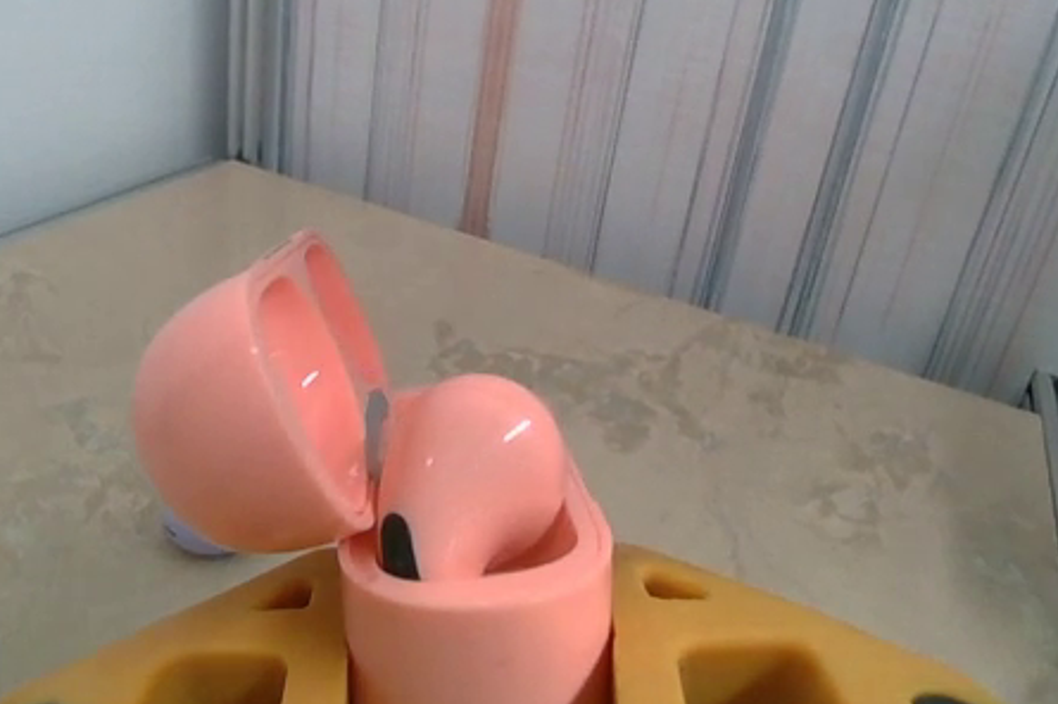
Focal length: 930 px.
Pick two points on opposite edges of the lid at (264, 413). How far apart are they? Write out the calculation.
Physical span ≈ 2.1 cm
Edges: (207, 291), (326, 543)
Apparent span = √((326 − 207)² + (543 − 291)²) = 279 px
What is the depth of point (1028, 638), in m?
0.447
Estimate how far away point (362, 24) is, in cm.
87.0
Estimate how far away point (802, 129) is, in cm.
72.6
